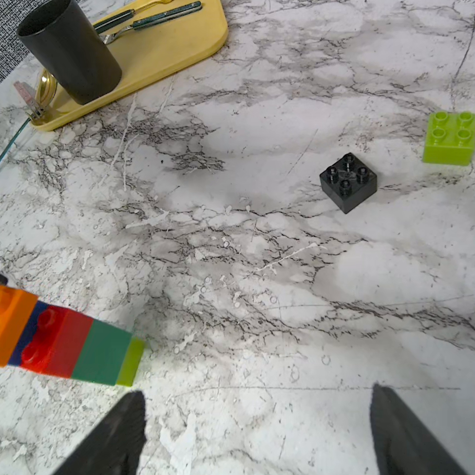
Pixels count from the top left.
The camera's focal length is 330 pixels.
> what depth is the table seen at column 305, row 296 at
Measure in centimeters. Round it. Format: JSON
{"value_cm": 24}
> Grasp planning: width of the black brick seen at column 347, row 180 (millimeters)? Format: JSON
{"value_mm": 37}
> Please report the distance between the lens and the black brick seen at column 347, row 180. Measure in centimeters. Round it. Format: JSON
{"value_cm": 25}
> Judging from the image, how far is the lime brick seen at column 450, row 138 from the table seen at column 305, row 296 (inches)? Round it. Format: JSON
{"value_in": 6}
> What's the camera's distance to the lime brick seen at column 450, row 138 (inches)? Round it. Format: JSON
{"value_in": 10}
